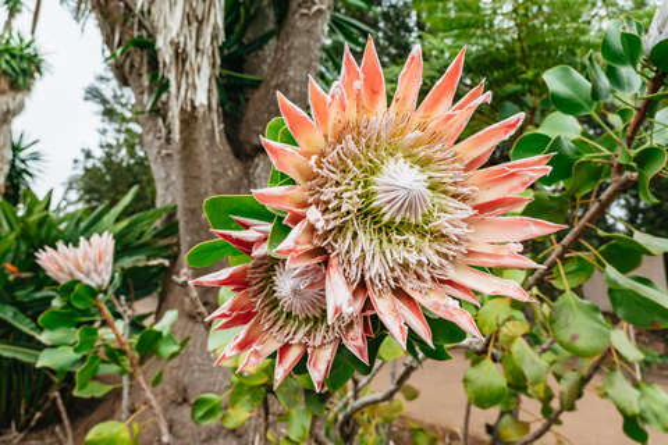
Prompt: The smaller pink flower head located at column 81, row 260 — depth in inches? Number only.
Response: 21.9

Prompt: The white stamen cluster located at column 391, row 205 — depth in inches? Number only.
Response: 10.4

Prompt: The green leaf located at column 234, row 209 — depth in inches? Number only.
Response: 10.6

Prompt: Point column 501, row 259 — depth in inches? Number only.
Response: 10.4

